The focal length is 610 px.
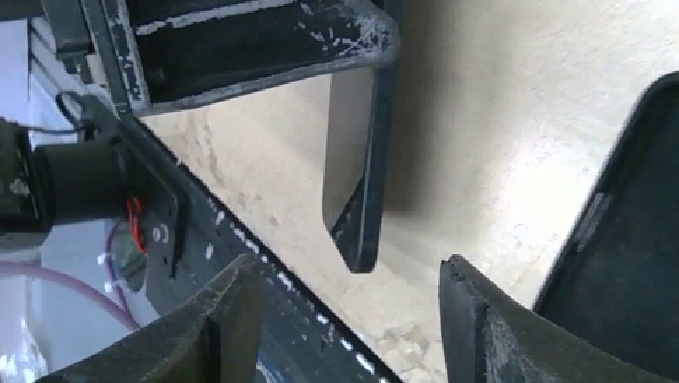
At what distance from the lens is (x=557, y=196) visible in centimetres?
20.3

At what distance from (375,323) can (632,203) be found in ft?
0.466

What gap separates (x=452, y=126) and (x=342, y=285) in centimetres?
10.8

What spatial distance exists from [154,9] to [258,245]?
0.210 m

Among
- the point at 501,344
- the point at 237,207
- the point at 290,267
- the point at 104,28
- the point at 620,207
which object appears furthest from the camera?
the point at 237,207

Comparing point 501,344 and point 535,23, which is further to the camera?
point 535,23

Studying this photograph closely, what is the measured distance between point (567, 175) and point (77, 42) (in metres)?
0.156

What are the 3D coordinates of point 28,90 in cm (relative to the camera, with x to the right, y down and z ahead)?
(-35.6, -11.6, 70.6)

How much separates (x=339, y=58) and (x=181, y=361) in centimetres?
12.3

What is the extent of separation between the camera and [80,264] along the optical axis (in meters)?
0.644

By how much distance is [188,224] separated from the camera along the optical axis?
1.395ft

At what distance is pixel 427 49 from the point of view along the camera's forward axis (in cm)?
23.9

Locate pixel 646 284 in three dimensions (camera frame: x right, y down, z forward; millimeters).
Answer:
(92, 28, 178)

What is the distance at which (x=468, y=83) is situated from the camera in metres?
0.226

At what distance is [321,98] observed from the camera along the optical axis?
295 mm

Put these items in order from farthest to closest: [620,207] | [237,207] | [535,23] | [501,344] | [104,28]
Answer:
[237,207], [535,23], [620,207], [104,28], [501,344]

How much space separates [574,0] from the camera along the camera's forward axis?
189mm

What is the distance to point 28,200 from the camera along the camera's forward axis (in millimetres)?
415

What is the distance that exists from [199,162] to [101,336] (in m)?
0.306

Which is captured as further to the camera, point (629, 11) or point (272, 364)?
point (272, 364)

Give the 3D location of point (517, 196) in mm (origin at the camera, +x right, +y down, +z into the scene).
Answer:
(63, 2, 215)

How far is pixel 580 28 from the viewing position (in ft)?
0.620

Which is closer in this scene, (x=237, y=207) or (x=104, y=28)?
(x=104, y=28)
